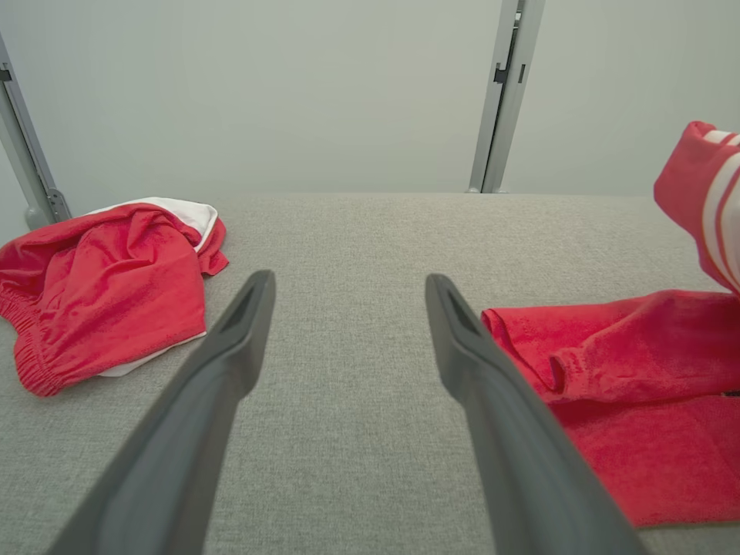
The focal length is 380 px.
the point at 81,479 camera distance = 0.185 m
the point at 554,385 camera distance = 0.219 m
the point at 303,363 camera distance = 0.251 m
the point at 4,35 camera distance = 0.621 m
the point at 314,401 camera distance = 0.231 m
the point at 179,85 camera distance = 0.713 m
